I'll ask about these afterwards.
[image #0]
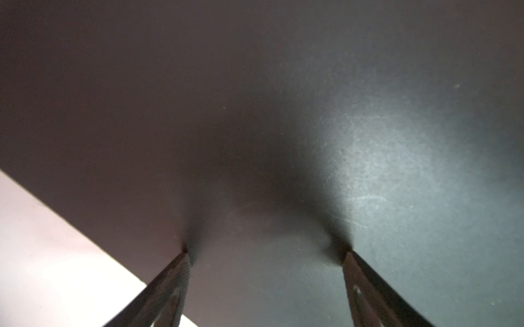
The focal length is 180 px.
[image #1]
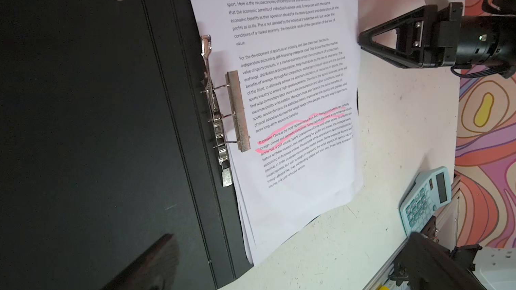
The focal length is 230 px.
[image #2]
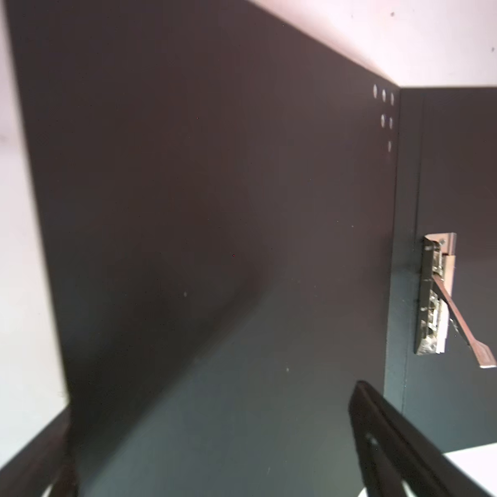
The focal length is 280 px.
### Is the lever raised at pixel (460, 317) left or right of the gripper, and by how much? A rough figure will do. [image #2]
right by 20 centimeters

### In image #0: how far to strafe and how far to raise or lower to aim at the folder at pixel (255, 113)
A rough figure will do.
left by 0 centimeters and up by 7 centimeters

